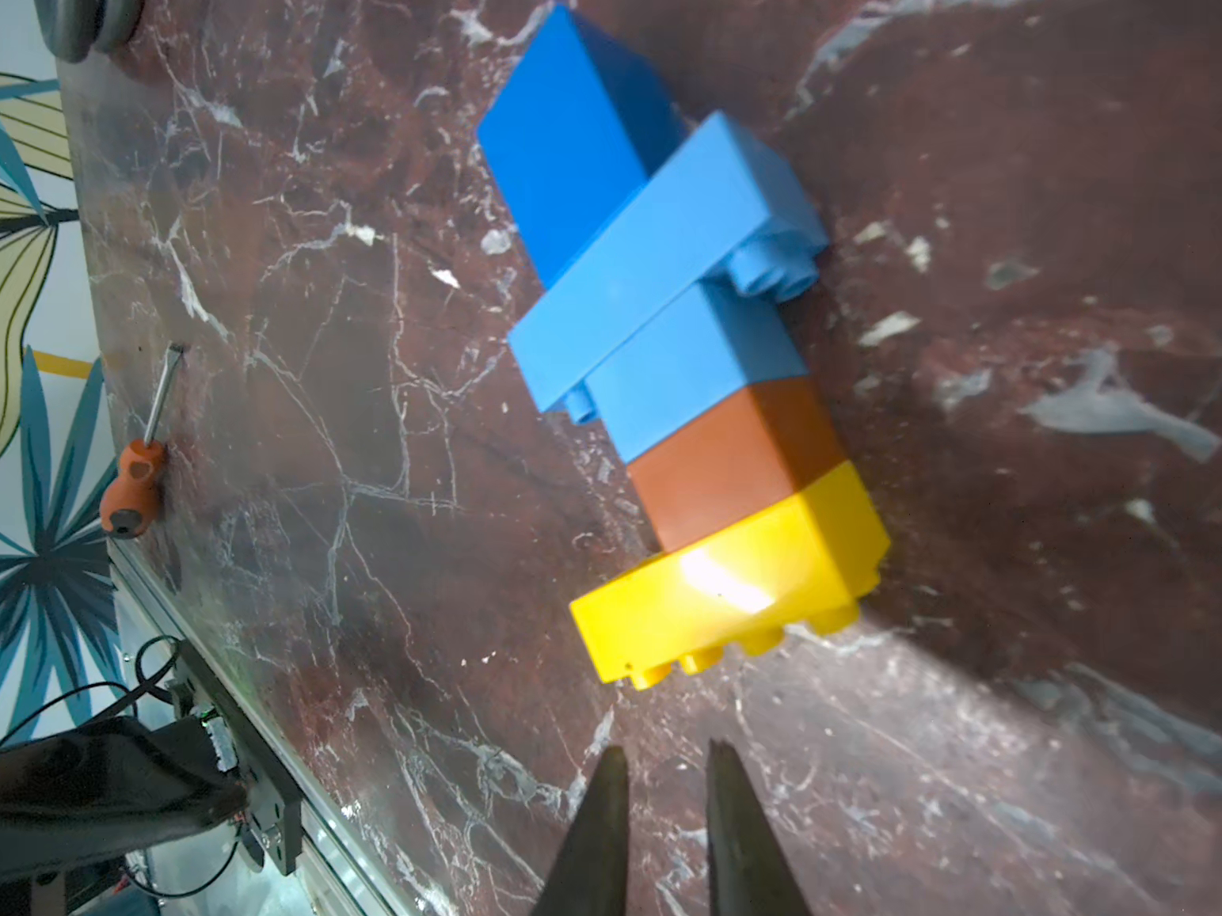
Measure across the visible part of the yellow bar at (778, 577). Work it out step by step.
Real size ≈ 6.9 cm
Endpoints: (597, 669), (882, 525)
Size in the image = sqrt((882 - 597)^2 + (669 - 525)^2) = 319 px
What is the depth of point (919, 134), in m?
0.098
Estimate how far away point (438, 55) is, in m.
0.165
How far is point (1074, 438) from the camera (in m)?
0.093
